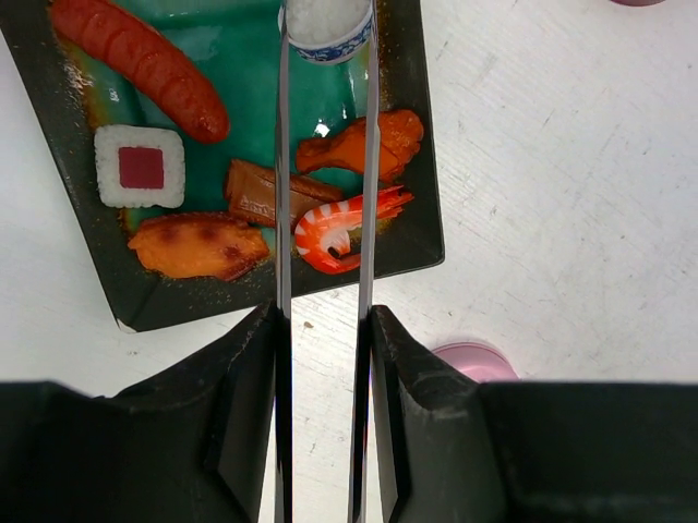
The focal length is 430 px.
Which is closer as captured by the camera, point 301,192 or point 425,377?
point 425,377

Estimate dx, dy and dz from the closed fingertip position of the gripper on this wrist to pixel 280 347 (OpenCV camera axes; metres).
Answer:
(-0.014, 0.009, -0.013)

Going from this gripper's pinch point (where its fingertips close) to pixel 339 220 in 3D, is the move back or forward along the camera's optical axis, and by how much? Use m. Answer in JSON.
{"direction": "forward", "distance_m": 0.097}

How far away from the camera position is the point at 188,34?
0.225m

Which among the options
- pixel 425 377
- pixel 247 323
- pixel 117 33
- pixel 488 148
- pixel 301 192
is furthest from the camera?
pixel 488 148

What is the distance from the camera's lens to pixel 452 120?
276 millimetres

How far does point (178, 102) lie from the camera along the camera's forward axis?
213mm

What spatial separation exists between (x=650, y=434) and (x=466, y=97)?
0.276 metres

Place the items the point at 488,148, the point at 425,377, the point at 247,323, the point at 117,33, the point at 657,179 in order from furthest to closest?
the point at 657,179, the point at 488,148, the point at 117,33, the point at 247,323, the point at 425,377

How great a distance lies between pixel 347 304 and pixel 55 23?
0.225 meters

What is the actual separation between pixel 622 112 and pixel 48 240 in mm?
385

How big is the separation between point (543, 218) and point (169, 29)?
0.268 meters

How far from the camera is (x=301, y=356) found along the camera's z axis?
0.312 metres

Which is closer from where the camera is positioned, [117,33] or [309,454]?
[117,33]

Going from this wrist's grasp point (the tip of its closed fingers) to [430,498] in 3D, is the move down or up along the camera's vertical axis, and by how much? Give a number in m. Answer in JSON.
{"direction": "down", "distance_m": 0.017}

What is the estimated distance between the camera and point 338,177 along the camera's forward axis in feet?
0.858

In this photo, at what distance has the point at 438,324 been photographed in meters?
0.323

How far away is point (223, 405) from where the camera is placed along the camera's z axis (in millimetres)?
80

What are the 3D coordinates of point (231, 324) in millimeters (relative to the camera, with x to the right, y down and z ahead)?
(-75, 40, 295)

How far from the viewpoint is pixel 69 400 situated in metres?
0.040

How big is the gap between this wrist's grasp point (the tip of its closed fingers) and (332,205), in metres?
0.109

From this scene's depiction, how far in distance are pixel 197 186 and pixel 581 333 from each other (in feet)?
1.036

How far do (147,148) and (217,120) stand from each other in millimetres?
38

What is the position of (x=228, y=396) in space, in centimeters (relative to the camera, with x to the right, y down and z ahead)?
(-2.2, 2.5, 8.3)

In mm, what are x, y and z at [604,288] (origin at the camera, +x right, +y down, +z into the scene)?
(211, 18, 339)

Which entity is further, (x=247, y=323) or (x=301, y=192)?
(x=301, y=192)

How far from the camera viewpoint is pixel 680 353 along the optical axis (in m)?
0.376
